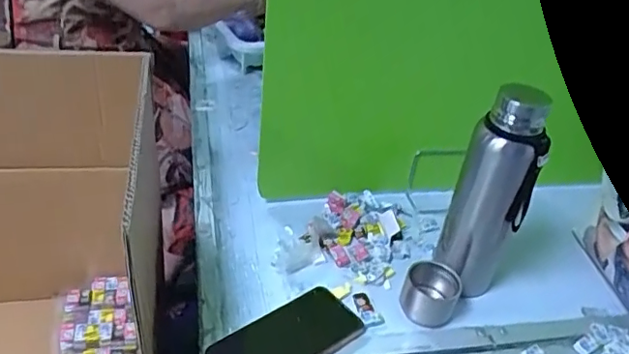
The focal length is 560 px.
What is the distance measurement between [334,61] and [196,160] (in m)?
0.28

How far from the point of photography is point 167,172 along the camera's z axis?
3.788 ft

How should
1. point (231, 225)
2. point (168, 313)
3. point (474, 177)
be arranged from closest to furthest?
point (474, 177) → point (231, 225) → point (168, 313)

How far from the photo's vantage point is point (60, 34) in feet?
3.10

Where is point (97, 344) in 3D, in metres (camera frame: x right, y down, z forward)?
(-0.300, 0.232, 0.780)

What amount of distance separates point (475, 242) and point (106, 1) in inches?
27.81

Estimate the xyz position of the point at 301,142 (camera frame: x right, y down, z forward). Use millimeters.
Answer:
(-25, -66, 1091)

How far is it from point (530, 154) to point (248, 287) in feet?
1.16

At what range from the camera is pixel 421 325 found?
65.3 centimetres

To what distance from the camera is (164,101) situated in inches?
43.47

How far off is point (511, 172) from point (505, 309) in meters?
0.19

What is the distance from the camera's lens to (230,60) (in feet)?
3.78

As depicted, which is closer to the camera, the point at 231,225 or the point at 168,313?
the point at 231,225

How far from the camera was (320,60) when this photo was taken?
0.92 m

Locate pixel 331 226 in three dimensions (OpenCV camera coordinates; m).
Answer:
(0.023, 0.067, 0.760)

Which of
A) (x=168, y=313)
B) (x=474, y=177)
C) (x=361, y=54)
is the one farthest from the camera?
(x=168, y=313)

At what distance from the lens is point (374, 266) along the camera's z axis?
0.72 meters

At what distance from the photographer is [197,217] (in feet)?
2.54

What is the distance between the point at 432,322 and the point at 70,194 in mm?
522

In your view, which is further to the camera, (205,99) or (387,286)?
(205,99)

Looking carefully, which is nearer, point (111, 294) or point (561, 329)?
point (561, 329)

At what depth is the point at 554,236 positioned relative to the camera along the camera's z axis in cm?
81.2

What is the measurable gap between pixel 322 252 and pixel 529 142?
0.29 m
